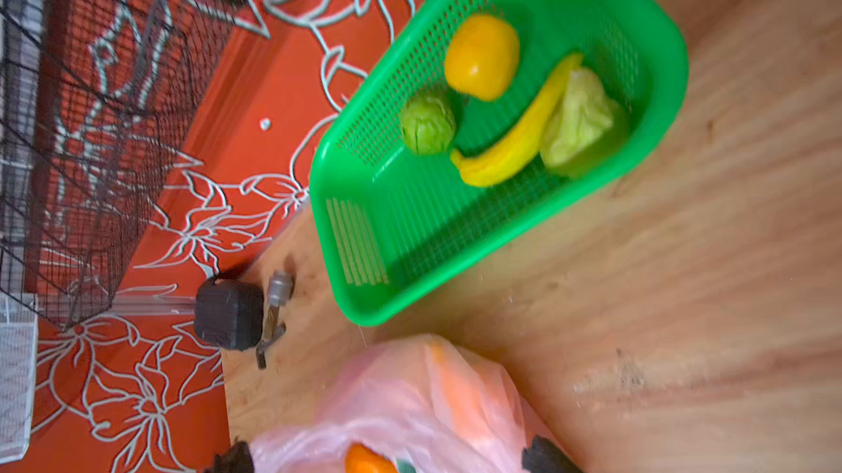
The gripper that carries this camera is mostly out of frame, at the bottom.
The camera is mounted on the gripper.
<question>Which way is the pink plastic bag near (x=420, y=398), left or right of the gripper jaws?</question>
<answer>right</answer>
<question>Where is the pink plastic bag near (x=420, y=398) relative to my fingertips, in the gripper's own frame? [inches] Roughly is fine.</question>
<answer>right: 1 inch, down: 4 inches, forward: 5 inches</answer>
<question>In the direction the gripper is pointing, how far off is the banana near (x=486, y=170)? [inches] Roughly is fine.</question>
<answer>about 12 inches</answer>
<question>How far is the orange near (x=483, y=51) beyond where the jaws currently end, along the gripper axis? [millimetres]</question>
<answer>about 320 millimetres</answer>
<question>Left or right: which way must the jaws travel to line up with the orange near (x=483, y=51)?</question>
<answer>right</answer>
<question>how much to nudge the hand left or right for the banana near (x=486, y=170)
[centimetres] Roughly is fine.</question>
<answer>right: 11 centimetres</answer>
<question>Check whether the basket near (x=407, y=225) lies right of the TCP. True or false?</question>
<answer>true</answer>
